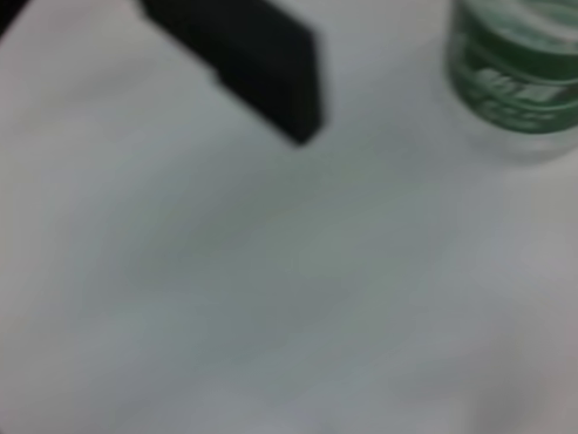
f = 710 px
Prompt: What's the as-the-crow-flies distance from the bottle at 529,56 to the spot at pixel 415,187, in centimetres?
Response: Around 6.4 centimetres.

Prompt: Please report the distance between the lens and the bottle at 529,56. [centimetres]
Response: 21.7 centimetres, roughly.

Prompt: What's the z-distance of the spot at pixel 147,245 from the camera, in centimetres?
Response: The depth is 27.2 centimetres.

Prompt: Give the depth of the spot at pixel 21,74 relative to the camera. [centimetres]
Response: 30.4 centimetres from the camera.

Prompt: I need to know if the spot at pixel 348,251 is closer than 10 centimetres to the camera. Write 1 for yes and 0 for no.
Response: 0

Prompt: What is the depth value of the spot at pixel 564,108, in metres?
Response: The spot at pixel 564,108 sits about 0.232 metres away.

